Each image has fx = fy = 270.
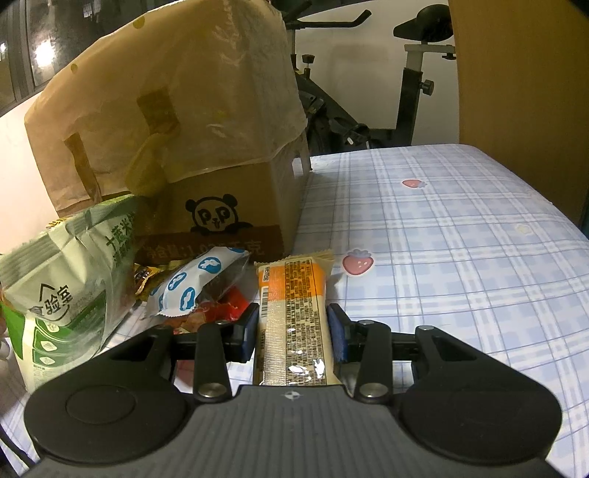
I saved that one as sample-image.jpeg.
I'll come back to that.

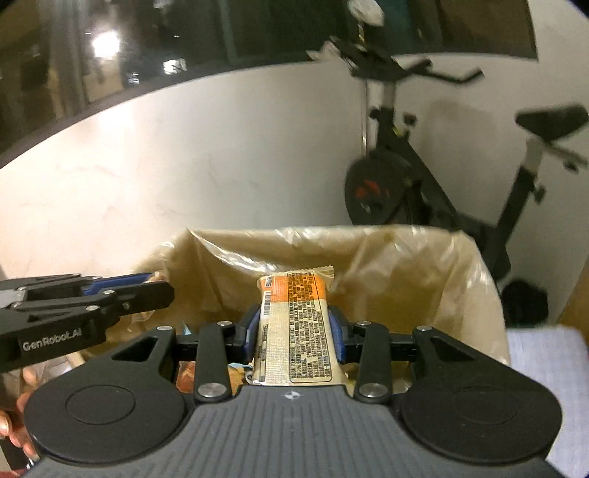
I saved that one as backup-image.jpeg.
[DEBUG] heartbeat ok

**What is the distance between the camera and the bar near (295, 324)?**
11.2 centimetres

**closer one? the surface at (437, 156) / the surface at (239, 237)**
the surface at (239, 237)

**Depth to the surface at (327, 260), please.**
25.1 centimetres

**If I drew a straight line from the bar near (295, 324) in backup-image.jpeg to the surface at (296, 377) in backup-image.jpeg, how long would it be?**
2.7 centimetres

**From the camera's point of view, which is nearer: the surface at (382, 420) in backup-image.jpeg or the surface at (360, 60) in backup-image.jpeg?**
the surface at (382, 420) in backup-image.jpeg

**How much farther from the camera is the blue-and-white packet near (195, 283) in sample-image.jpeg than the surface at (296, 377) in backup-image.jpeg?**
7.4 centimetres

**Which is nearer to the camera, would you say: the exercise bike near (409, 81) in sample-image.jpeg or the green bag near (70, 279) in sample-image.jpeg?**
the green bag

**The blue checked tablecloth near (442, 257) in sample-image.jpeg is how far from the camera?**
19.2 centimetres

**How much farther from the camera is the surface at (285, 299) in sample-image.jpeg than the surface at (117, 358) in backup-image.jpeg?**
6.1 centimetres

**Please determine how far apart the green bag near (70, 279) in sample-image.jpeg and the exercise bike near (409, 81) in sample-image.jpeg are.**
97.0 centimetres

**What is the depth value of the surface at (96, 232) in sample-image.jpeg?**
15.5 centimetres

